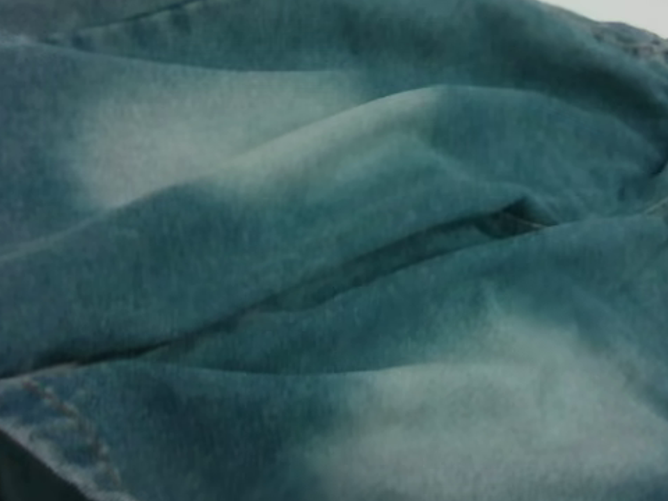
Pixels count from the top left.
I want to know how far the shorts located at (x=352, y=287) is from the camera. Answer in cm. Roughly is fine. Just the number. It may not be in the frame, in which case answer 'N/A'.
31
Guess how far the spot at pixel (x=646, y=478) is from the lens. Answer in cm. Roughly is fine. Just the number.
30
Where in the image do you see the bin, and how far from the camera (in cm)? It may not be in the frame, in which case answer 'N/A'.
N/A
